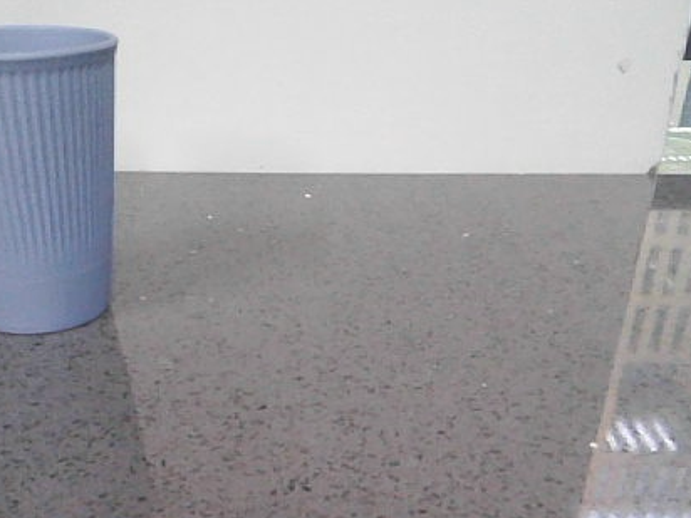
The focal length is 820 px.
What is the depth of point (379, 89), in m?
0.524
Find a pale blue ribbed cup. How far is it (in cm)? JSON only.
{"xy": [7, 104], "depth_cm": 27.8}
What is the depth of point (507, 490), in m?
0.245
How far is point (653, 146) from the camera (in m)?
0.538
